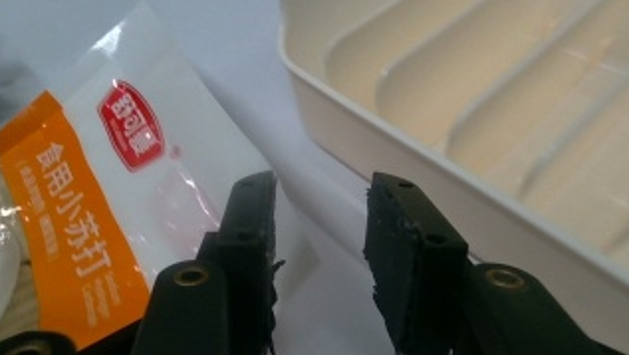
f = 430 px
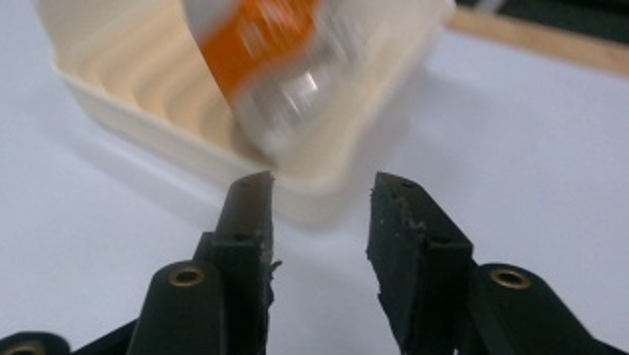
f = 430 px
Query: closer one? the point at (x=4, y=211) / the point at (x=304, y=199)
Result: the point at (x=304, y=199)
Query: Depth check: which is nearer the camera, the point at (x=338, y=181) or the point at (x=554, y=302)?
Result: the point at (x=554, y=302)
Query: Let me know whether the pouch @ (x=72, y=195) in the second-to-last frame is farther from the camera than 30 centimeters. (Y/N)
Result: N
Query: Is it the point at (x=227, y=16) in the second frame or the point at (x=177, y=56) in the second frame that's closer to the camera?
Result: the point at (x=227, y=16) in the second frame
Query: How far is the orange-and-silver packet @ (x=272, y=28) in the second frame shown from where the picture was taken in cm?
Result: 19.8 centimeters
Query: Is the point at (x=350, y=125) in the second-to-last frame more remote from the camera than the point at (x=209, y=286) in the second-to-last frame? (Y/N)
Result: Y
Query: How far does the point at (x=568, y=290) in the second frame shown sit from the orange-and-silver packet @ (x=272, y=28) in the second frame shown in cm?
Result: 20.3 centimeters
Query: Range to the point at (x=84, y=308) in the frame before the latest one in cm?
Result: 14.1 centimeters
